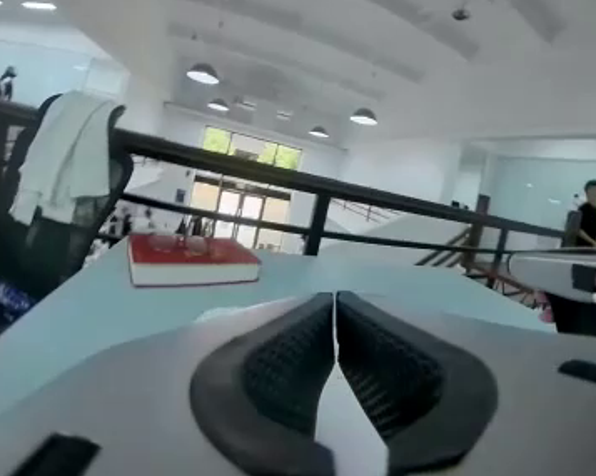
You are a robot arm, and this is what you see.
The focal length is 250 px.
**From the camera's point of view, which is nearer: the surface at (434,62) or the surface at (157,328)?**
The surface at (157,328).

**How far into the scene is the surface at (409,298), counting from the camera (m)?**
About 0.70 m.

**Need the farther of the surface at (508,84) and the surface at (227,10) from the camera.**
The surface at (227,10).

**Tell me the distance from the viewpoint to the surface at (508,91). [m]**
About 2.67 m.

**Find the depth of the surface at (207,7). [m]**
About 3.20 m.

